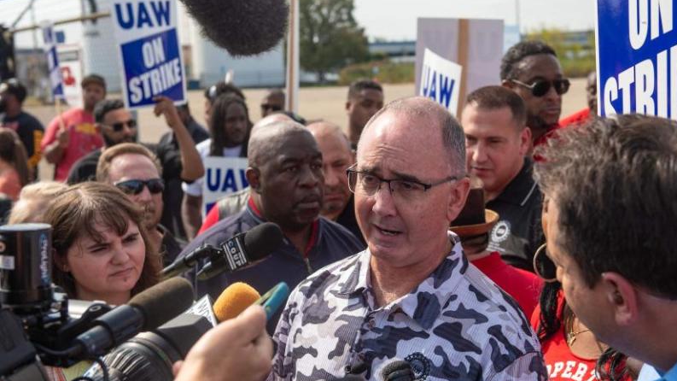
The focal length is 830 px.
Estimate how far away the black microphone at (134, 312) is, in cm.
156.9
